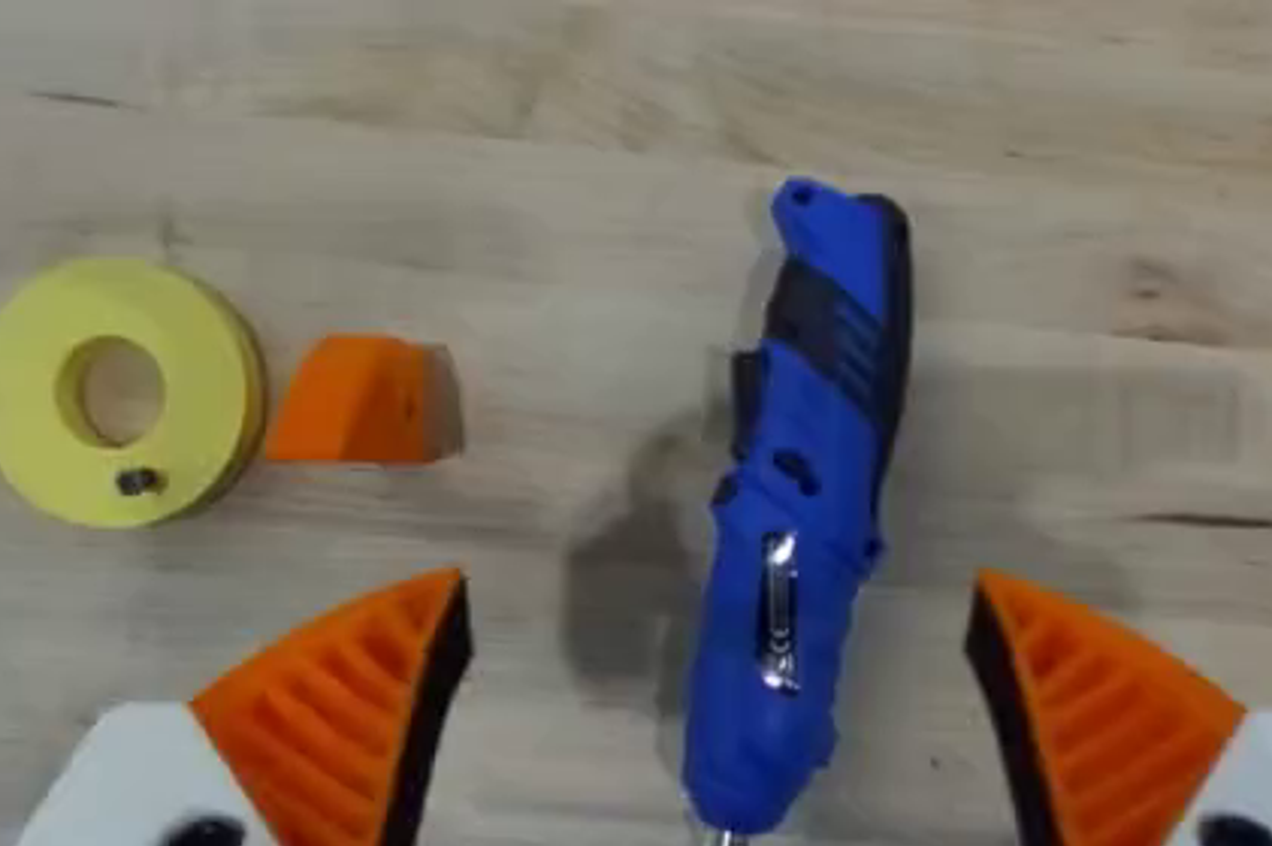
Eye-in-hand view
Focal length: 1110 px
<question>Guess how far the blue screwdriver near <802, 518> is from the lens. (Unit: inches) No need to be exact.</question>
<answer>13 in.</answer>
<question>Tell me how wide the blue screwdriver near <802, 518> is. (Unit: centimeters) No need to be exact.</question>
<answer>5 cm.</answer>
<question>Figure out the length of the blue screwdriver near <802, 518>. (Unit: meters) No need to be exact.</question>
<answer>0.20 m.</answer>
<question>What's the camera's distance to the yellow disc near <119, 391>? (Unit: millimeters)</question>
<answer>373 mm.</answer>
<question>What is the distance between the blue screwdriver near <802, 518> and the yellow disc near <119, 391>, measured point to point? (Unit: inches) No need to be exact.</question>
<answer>9 in.</answer>
